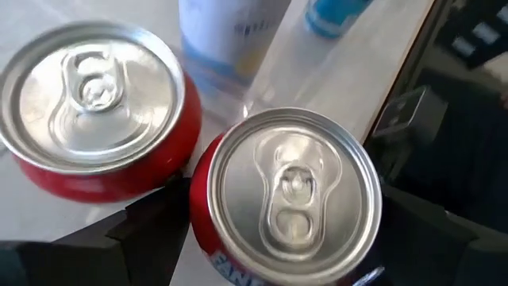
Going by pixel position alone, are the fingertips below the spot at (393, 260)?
No.
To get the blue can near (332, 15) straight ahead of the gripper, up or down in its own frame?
Up.
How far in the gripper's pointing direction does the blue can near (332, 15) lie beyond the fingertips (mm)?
About 171 mm.
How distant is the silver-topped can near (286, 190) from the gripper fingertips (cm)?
About 3.3 cm.
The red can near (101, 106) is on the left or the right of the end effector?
Left.
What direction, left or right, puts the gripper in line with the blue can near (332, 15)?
Right.
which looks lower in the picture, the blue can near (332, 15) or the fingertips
The fingertips.
